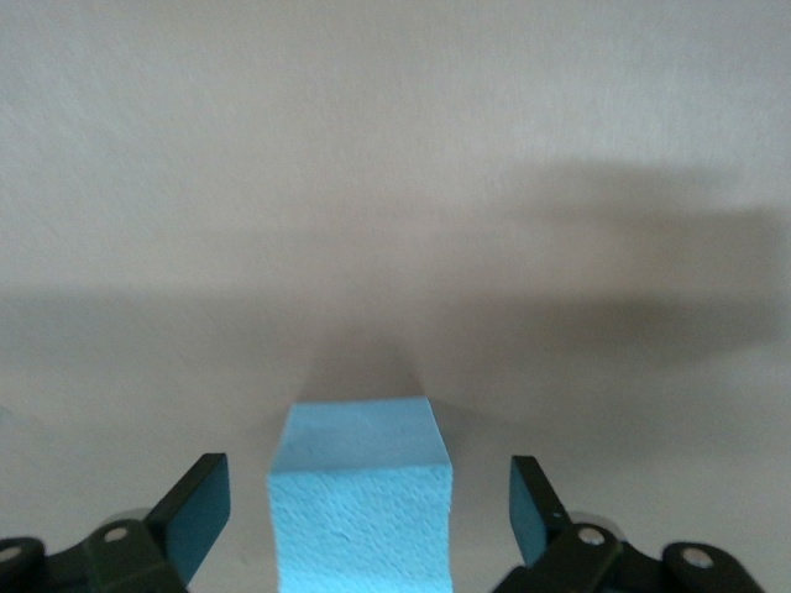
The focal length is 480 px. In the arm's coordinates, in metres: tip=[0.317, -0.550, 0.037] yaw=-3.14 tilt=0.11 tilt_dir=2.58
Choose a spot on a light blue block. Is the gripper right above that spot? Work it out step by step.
Light blue block: pixel (359, 496)
Going straight down, the gripper lands at: (369, 482)
Offset right in the image ≈ -0.004 m
Offset up in the image ≈ 0.004 m
Image right, in the arm's axes = (cos(yaw), sin(yaw)) = (cos(-3.14), sin(-3.14)) = (-1.000, -0.002)
Image up, in the arm's axes = (-sin(yaw), cos(yaw)) = (0.002, -1.000)
Move = offset right * image right + offset up * image up = -0.004 * (-1.000, -0.002) + 0.004 * (0.002, -1.000) = (0.004, -0.004) m
New position = tip + move = (0.317, -0.550) + (0.004, -0.004) = (0.321, -0.554) m
Length of the move = sqrt(0.004^2 + (-0.004)^2) = 0.006 m
Lined up (within 0.02 m)? 0.006 < 0.02, so yes
